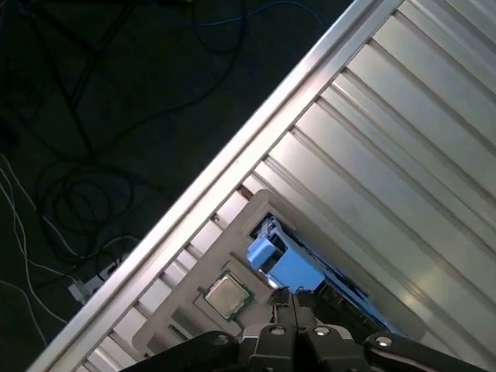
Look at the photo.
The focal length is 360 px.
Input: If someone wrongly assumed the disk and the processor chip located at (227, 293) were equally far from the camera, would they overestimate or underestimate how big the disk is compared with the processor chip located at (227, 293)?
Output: overestimate
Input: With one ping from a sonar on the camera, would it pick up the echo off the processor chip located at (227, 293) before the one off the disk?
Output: no
